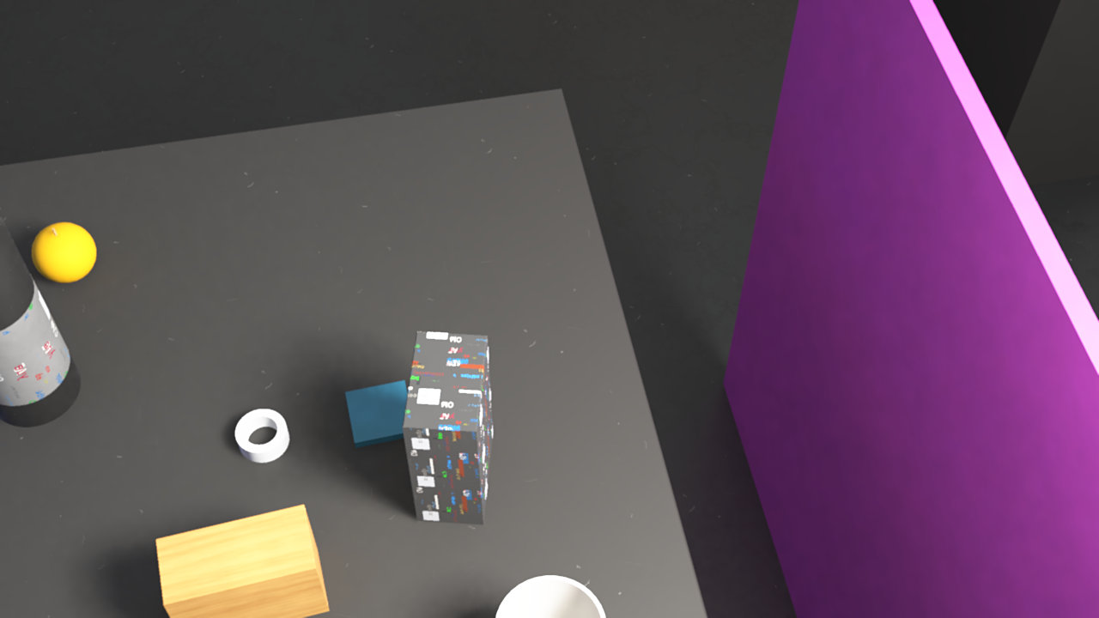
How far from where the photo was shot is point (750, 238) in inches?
95.68

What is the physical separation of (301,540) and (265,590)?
0.051m

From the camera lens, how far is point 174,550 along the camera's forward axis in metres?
1.171

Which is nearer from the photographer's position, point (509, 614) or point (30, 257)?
point (509, 614)

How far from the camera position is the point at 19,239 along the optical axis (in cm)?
148.0

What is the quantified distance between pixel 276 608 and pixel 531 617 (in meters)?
0.223

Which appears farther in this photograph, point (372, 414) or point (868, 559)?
point (868, 559)

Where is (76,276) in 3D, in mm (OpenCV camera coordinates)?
(-486, -33, 1424)

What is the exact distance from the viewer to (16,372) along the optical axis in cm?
127.2

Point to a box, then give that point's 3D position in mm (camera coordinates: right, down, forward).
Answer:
[449, 427], at (-83, 98, 1149)

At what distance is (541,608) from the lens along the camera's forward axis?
1178 mm

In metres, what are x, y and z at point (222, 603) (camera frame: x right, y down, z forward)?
(-0.276, 0.249, 1.170)

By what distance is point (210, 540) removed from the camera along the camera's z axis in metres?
1.177

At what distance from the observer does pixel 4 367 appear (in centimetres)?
126.2

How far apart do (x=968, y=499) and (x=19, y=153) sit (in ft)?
6.206

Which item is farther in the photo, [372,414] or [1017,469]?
[372,414]

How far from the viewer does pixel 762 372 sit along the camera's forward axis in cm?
200.5

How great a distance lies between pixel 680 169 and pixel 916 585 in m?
1.171
